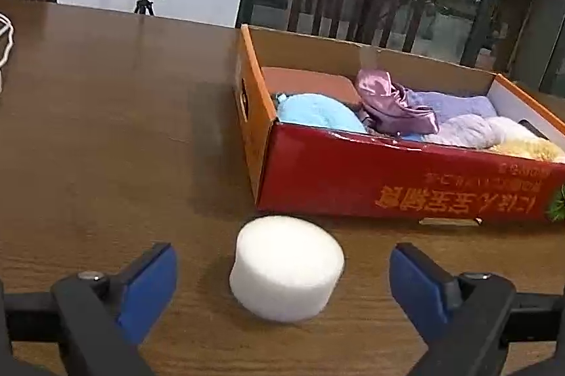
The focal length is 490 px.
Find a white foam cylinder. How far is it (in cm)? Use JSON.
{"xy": [287, 268], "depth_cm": 24.9}
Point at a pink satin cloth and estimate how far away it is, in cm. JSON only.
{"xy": [385, 101], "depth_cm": 45.0}
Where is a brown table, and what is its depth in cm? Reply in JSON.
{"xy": [57, 193], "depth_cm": 30.5}
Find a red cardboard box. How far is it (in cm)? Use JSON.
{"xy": [418, 180], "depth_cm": 34.7}
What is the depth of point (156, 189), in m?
0.34
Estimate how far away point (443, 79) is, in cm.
56.7
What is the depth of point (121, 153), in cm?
36.5
